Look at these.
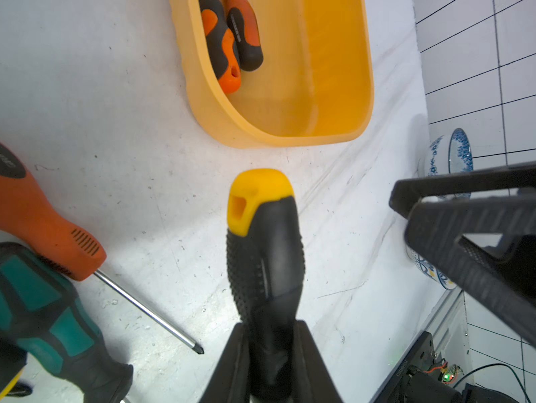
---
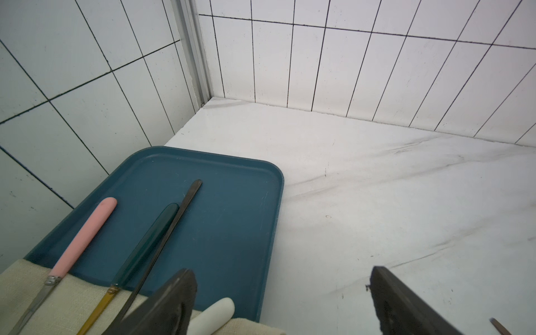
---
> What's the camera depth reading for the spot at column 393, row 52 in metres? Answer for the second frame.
Close to 0.353 meters.
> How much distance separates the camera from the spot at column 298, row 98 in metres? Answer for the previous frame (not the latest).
That's 0.233 meters.
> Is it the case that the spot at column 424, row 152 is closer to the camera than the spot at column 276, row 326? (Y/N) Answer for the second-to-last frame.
N
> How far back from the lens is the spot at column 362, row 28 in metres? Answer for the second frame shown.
It's roughly 0.343 meters from the lens.
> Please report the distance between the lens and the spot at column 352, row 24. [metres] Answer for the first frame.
The camera is 0.214 meters from the spot at column 352, row 24.
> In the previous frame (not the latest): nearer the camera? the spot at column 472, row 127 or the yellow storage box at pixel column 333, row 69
The nearer one is the yellow storage box at pixel column 333, row 69.
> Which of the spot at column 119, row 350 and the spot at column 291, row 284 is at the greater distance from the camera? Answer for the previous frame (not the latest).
The spot at column 119, row 350 is the more distant one.
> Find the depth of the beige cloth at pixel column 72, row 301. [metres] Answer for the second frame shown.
0.160 meters, roughly.
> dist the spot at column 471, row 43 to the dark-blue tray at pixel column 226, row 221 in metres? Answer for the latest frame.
My estimate is 0.483 meters.
